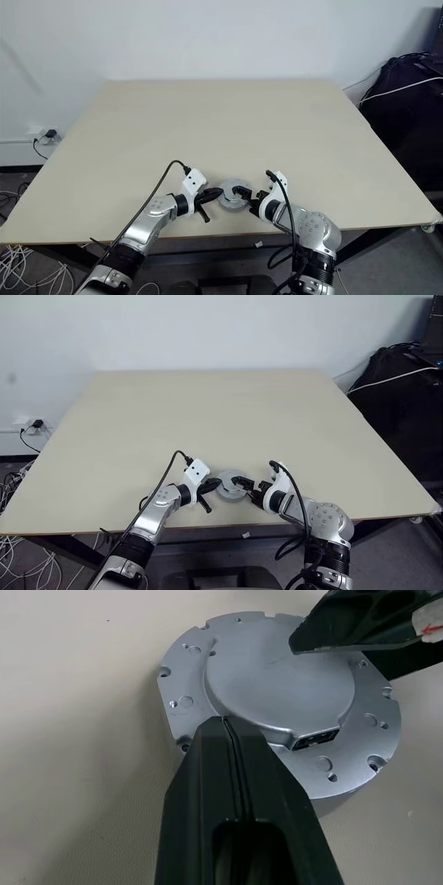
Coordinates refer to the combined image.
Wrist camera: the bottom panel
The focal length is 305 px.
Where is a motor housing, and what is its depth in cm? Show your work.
Pixel: (282, 708)
Opposite edges: (165, 653), (397, 744)
Span in pixels = √((397 − 165)² + (744 − 653)²) = 249 px
Physical span ≈ 9.3 cm
Depth = focal length × physical span / span in pixels = 305 × 9.3 / 249 = 11.4 cm
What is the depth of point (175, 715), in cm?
11.0
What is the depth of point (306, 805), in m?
0.062
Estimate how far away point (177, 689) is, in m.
0.117
